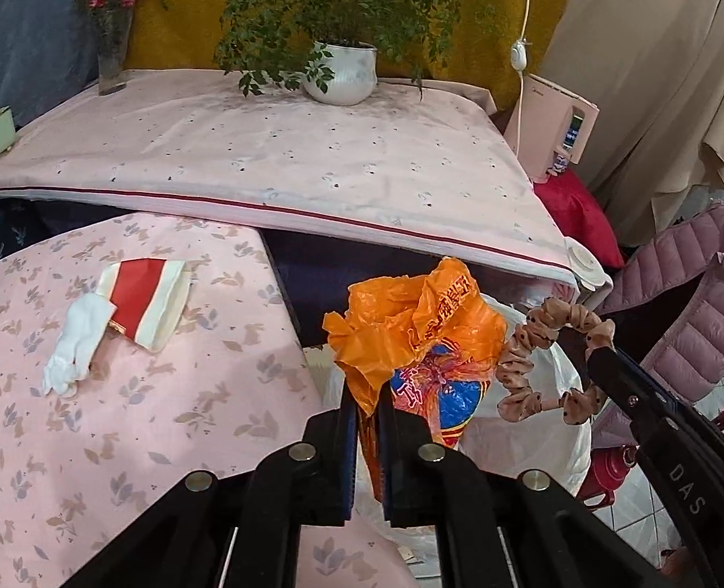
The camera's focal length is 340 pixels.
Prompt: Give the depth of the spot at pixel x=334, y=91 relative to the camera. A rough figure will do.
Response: about 0.60 meters

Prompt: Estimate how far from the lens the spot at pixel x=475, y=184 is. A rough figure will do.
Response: about 0.49 meters

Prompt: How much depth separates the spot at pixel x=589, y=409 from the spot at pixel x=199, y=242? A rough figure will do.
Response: about 0.21 meters

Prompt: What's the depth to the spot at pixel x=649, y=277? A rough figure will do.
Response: about 0.59 meters

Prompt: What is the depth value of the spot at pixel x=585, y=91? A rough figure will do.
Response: about 0.66 meters

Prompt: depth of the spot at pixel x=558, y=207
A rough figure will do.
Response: about 0.67 meters

